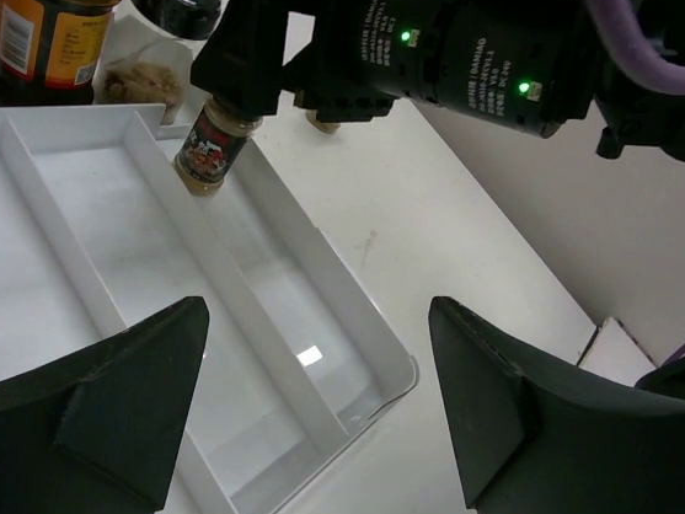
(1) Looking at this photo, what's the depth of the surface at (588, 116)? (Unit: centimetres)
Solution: 62.9 cm
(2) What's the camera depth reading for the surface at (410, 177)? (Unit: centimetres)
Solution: 57.8 cm
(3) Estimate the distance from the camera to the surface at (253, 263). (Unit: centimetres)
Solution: 35.4 cm
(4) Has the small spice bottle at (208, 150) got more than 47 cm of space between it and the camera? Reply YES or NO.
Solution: NO
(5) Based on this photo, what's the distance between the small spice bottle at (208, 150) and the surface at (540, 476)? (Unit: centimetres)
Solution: 30.2 cm
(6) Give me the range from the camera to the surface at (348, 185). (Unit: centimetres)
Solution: 49.4 cm
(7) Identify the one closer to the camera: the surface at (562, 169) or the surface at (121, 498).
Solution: The surface at (121, 498)
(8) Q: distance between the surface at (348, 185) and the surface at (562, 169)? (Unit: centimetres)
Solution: 34.7 cm
